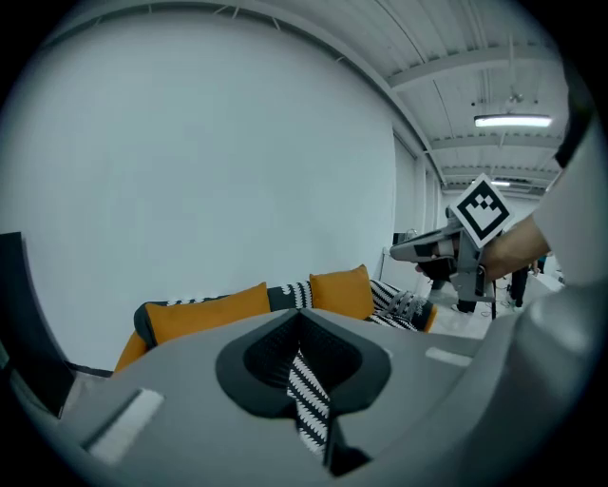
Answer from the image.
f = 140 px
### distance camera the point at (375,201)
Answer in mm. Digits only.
1202

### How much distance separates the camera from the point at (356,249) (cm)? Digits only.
113.5

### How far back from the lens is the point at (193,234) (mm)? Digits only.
554

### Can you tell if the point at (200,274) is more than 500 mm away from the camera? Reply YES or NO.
YES

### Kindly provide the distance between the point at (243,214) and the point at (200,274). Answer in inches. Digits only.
14.1

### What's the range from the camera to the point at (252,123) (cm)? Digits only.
60.5

